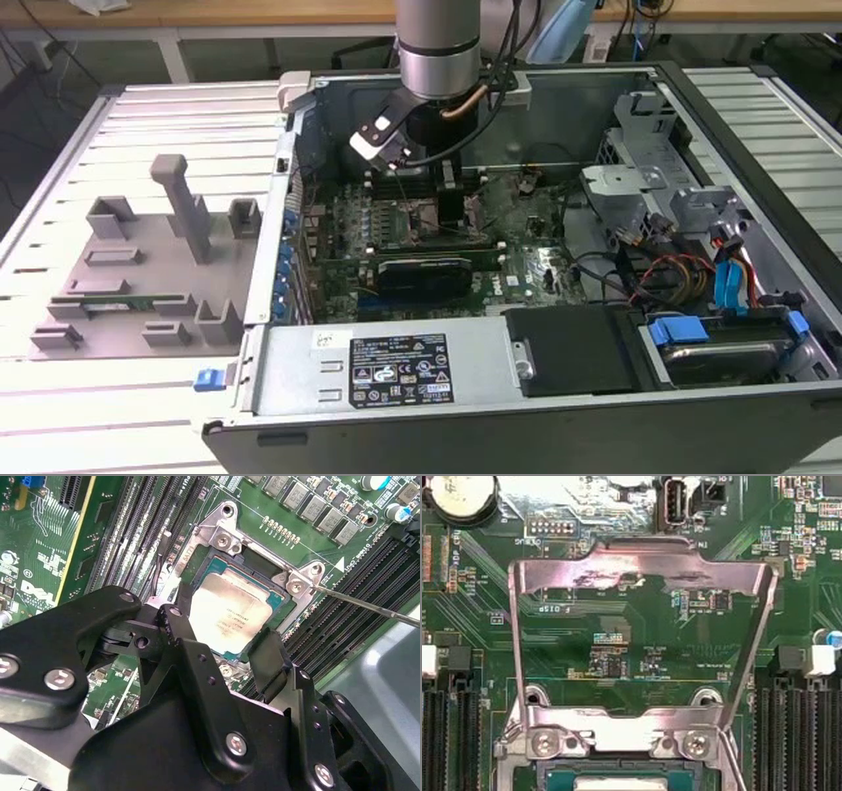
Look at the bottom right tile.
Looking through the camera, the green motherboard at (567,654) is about 6.4 in away.
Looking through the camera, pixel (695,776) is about 6.3 in away.
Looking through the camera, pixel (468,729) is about 6.1 in away.
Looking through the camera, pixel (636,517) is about 6.6 in away.
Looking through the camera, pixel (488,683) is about 6.2 in away.
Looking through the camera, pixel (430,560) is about 6.2 in away.
